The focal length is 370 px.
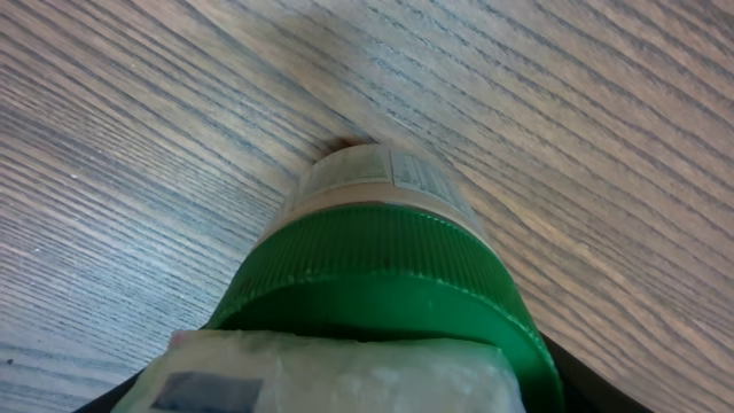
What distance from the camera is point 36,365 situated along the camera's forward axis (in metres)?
0.17

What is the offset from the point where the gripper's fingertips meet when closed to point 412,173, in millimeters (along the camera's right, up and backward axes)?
(15, 45, -28)

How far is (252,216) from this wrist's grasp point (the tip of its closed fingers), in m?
0.09

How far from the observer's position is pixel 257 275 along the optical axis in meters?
0.07

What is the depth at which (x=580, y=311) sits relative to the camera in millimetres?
198

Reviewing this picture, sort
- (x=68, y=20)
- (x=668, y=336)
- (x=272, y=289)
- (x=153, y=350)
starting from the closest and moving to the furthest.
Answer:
(x=272, y=289) < (x=68, y=20) < (x=153, y=350) < (x=668, y=336)

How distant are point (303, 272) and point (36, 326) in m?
0.17

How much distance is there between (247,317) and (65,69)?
133 mm

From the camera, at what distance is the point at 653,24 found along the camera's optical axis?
155 mm

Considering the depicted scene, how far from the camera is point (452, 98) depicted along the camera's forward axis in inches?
6.09

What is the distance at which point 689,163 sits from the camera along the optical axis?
0.583 feet

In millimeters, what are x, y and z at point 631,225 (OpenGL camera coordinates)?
(132, -9, -185)

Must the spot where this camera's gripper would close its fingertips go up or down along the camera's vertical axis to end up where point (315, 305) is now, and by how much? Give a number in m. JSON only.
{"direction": "up", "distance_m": 0.017}

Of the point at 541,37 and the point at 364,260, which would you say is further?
the point at 541,37

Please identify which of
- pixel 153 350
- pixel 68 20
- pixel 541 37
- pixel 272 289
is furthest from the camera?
pixel 153 350

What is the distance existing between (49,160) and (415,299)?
15.9 centimetres

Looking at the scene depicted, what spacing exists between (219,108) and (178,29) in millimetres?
31

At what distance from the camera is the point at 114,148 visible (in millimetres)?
146

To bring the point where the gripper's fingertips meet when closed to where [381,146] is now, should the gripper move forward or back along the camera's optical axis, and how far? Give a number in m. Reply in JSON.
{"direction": "forward", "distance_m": 0.050}

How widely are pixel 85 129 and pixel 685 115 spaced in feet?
0.84

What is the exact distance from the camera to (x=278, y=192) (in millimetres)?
159

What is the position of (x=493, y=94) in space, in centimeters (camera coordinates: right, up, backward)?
(5.3, 4.7, -15.6)

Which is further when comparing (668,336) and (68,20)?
(668,336)

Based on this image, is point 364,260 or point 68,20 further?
point 68,20

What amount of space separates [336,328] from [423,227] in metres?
0.03

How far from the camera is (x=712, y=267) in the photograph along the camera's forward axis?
19.9 centimetres

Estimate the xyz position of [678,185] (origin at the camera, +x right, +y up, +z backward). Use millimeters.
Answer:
(152, 11, -181)
